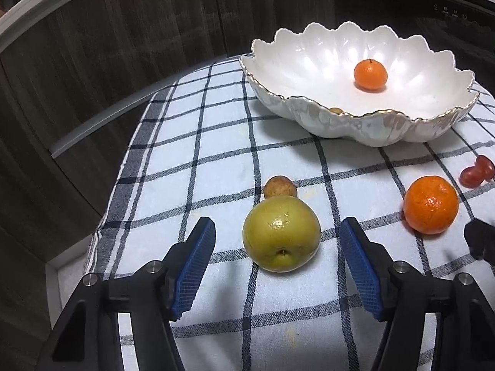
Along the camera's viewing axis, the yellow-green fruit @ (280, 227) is 125 millimeters out.
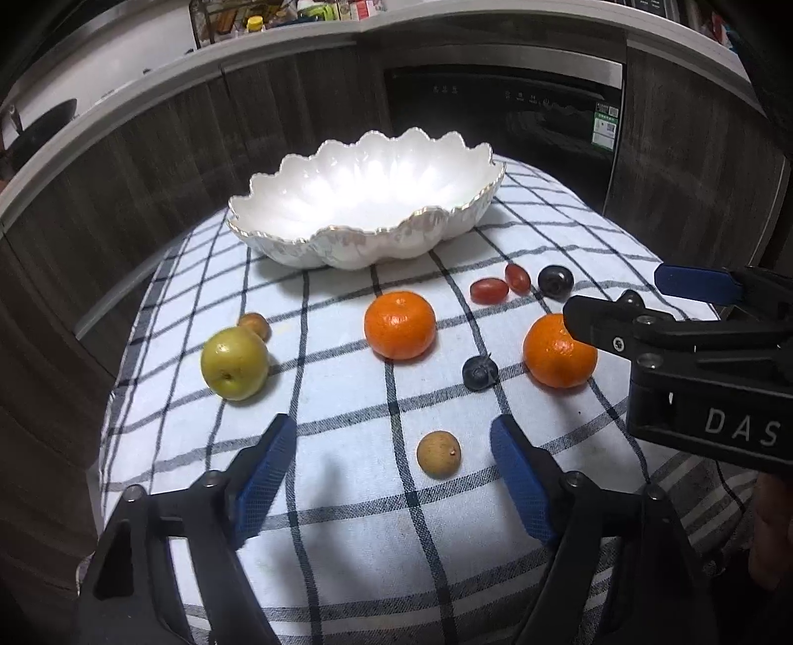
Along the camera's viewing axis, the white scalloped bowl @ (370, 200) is 355 millimeters out.
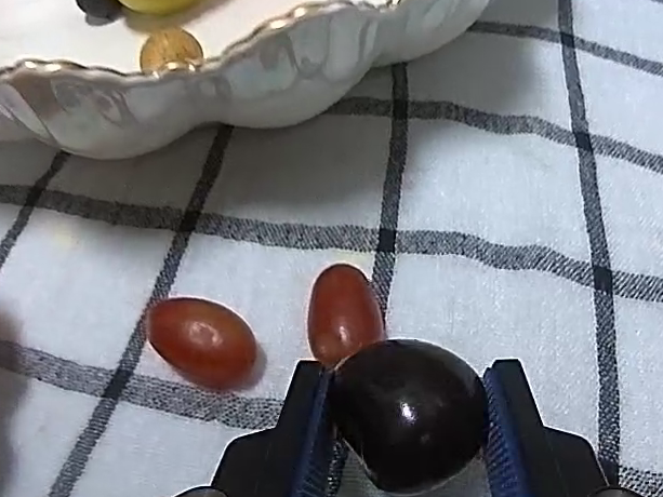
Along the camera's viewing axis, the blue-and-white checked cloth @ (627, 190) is 190 millimeters out.
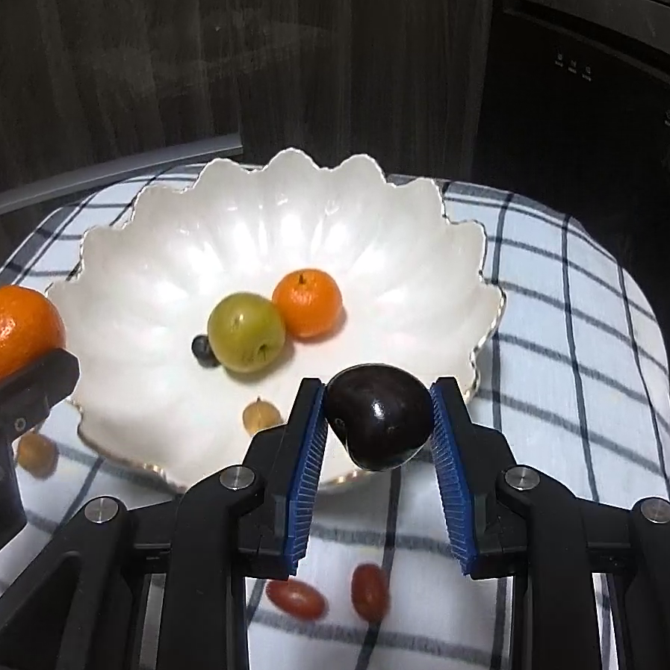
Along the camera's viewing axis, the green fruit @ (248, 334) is 257 millimeters out.
